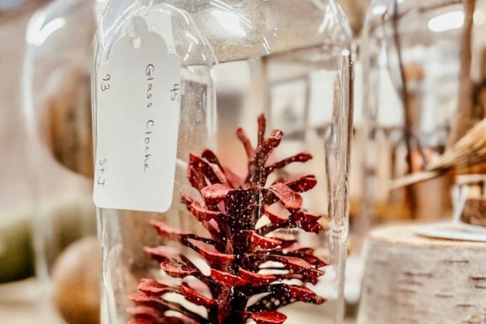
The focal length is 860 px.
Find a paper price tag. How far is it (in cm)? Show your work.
Pixel: (139, 119)
Edge pixels: (129, 209), (149, 13)
Apparent span = √((149 − 129)² + (209 − 13)²) = 197 px
Actual span ≈ 8.1 cm
Distance = focal length × actual span / apparent span = 860 × 8.1 / 197 = 35.4 cm
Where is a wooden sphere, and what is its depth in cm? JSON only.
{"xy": [79, 285], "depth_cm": 49.5}
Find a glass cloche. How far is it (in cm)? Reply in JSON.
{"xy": [221, 213], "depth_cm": 34.4}
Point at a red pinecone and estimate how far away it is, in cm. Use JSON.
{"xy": [228, 308], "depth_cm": 35.5}
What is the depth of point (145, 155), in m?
0.349
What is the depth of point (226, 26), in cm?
36.7
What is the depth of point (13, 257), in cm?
64.0
